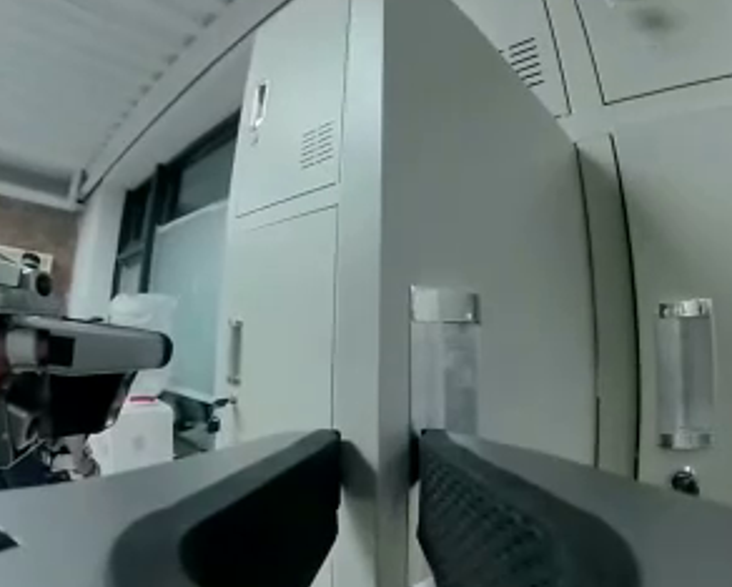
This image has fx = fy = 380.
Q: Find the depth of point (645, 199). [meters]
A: It's 0.25 metres away.
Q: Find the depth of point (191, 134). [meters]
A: It's 2.54 metres away.
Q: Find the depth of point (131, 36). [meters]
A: It's 1.81 metres away.
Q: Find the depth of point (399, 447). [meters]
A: It's 0.11 metres away.
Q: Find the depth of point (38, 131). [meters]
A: It's 2.73 metres away.
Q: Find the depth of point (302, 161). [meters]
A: It's 0.54 metres away.
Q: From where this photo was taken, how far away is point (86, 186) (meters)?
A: Around 3.63 metres.
